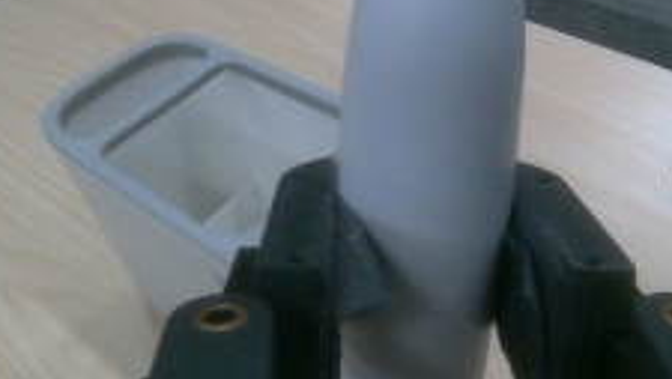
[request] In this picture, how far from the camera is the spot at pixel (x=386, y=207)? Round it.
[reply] 0.09 m.
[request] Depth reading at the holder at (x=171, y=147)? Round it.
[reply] 0.27 m.
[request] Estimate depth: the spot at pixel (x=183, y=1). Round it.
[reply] 0.51 m.
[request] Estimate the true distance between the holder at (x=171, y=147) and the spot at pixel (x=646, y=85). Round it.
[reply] 0.30 m.
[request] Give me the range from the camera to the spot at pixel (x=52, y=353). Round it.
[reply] 0.31 m.
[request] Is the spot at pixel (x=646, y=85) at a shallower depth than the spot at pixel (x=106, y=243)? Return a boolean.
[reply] False
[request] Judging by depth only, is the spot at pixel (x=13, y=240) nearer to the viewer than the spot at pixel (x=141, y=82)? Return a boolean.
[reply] False
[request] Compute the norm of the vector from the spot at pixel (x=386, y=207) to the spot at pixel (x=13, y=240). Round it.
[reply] 0.33 m.
